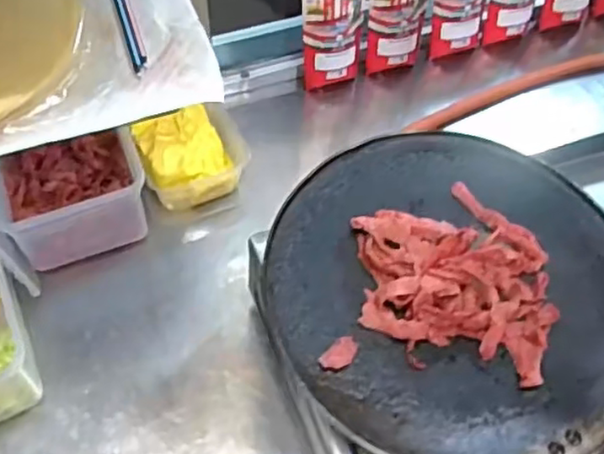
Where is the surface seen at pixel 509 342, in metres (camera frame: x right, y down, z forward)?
(0.159, 0.088, 0.523)

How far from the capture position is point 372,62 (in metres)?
0.867

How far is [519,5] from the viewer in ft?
2.898

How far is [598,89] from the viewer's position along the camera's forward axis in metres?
0.931

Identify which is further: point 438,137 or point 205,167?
point 205,167

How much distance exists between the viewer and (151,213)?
0.745 meters

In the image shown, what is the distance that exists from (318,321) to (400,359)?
68 mm

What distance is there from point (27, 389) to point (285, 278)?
265 millimetres

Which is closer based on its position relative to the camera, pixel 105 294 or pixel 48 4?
pixel 48 4

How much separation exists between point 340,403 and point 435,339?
0.301 feet

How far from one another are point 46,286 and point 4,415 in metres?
0.142

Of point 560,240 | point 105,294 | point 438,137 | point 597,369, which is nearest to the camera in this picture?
point 597,369

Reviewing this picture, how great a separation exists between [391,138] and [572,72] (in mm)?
461

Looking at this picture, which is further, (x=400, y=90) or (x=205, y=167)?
(x=400, y=90)

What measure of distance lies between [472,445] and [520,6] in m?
0.629

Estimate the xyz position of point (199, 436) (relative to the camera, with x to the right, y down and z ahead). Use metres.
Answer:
(-0.094, 0.189, 0.611)

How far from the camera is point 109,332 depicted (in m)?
0.669

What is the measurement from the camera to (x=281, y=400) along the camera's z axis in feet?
2.107

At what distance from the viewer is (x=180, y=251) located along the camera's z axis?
727 millimetres

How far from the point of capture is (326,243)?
22.00 inches

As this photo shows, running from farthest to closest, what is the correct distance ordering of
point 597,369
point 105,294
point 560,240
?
point 105,294, point 560,240, point 597,369

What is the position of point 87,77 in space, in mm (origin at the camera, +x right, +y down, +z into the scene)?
(-170, -119, 514)

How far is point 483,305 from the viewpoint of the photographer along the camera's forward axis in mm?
537
